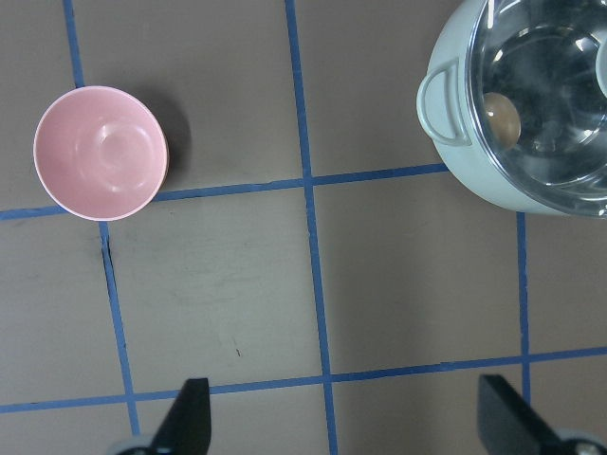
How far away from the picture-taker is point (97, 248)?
20.02 inches

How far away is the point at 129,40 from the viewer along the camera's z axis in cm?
47.9

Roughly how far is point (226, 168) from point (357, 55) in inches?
7.51

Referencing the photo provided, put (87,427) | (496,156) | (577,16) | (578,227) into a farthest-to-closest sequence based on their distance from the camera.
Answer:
(87,427), (578,227), (577,16), (496,156)

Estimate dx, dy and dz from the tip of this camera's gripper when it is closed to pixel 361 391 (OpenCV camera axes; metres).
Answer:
(0.054, 0.140, 0.370)

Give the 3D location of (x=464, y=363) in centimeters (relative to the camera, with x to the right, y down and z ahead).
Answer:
(18.8, 16.4, 52.5)

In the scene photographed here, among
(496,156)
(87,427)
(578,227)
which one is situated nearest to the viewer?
(496,156)

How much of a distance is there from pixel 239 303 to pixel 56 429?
0.280m

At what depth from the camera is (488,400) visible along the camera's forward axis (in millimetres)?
137

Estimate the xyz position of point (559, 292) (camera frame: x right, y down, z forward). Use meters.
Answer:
(0.295, 0.077, 0.513)

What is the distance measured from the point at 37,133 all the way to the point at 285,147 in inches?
9.87

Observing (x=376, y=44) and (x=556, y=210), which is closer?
(x=556, y=210)

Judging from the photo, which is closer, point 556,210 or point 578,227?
point 556,210

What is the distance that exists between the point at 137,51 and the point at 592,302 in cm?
59.4

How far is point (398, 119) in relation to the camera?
48.9cm

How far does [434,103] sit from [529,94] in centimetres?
13.2

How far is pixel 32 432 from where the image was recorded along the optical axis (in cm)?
53.8

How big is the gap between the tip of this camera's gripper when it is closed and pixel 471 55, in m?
0.298

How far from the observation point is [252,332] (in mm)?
521

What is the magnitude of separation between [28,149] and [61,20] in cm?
14.7

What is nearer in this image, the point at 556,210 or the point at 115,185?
the point at 556,210

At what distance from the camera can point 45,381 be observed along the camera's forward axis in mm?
529

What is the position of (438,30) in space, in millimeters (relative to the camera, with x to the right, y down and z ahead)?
(143, -214, 477)

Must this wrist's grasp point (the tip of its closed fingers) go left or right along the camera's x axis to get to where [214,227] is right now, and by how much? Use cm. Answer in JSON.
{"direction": "left", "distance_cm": 11.9}

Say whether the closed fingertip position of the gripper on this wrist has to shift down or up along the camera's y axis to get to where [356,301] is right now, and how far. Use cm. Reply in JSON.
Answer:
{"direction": "down", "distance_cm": 3.0}

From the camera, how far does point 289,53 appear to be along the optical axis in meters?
0.481

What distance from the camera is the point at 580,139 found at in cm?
45.7
